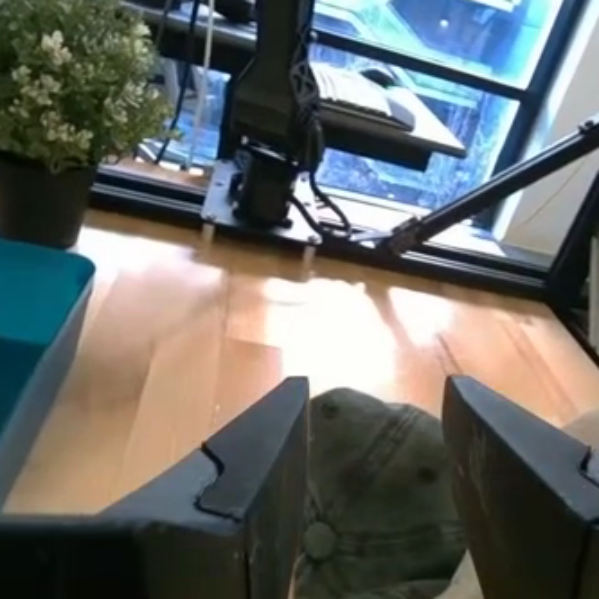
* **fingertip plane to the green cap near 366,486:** 160mm
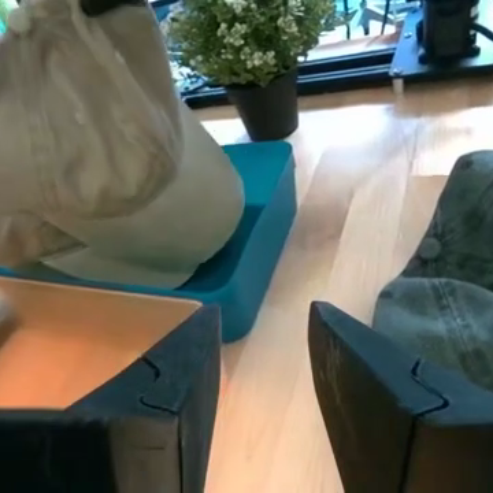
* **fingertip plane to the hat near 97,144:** 189mm
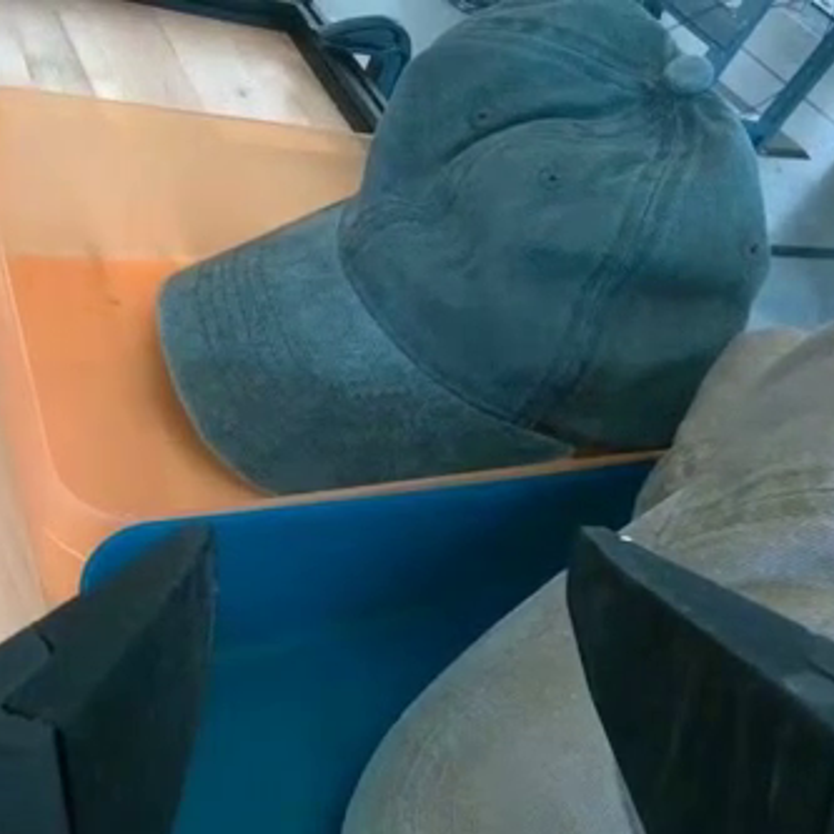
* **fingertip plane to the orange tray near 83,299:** 233mm
